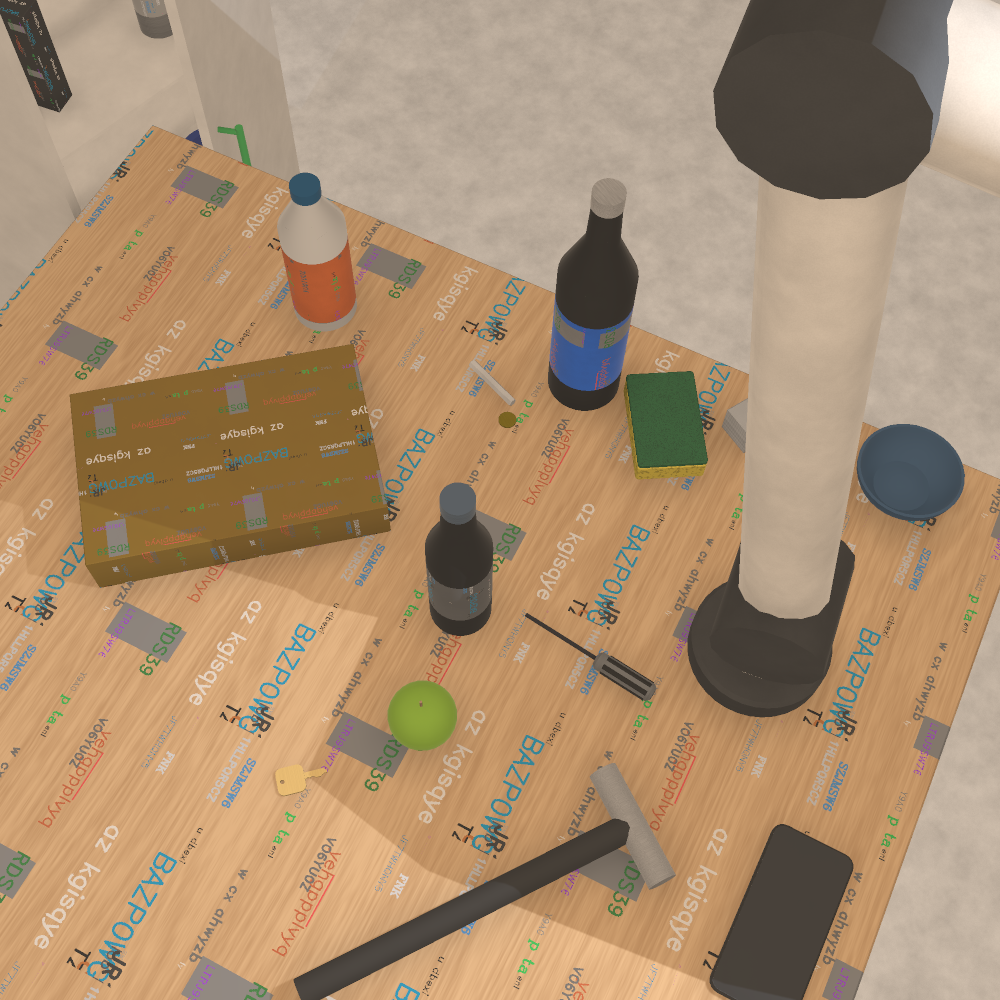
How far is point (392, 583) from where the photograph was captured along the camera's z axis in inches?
50.36

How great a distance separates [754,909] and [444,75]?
6.818 feet

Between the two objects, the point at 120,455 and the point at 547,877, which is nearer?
the point at 547,877

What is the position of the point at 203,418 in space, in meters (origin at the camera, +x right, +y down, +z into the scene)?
(-0.293, -0.081, 1.296)

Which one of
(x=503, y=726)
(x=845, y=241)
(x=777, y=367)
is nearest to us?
(x=845, y=241)

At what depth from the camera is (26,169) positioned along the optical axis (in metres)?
1.438

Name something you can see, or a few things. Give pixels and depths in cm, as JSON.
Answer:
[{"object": "bottle", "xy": [459, 564], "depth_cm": 112.1}, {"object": "bowl", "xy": [910, 472], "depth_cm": 134.0}]

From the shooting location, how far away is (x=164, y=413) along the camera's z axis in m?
1.298

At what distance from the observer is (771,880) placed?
3.768 feet

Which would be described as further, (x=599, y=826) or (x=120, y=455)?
(x=120, y=455)

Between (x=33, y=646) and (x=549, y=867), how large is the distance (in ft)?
1.735

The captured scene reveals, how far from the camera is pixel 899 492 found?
1329 millimetres

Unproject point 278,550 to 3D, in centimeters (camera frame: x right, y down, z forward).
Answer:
(-21.7, 5.0, 128.6)

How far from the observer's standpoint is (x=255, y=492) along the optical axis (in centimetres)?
126.0

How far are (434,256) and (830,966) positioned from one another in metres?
0.830

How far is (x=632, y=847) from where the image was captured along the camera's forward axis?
114.7cm

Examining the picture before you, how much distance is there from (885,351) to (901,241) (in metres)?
0.267

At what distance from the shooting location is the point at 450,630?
4.091 feet
